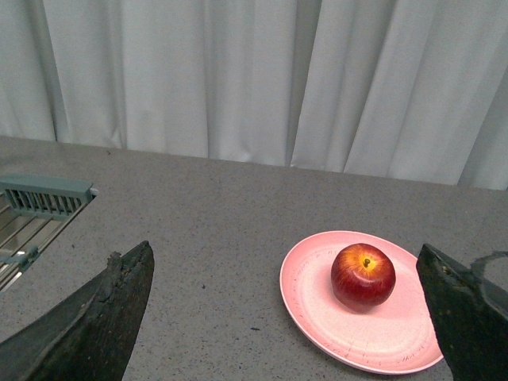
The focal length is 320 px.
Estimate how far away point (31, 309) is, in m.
0.402
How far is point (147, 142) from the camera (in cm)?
78.2
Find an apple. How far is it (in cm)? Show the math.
Pixel: (362, 269)
Edge pixels: (347, 306), (377, 248)
Span in the image = sqrt((377 - 347)^2 + (306 - 248)^2) = 65 px
Physical span ≈ 8.4 cm
Distance from the camera = focal length * physical span / span in the image = 320 * 8.4 / 65 = 41.4 cm
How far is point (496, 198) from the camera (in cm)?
70.8
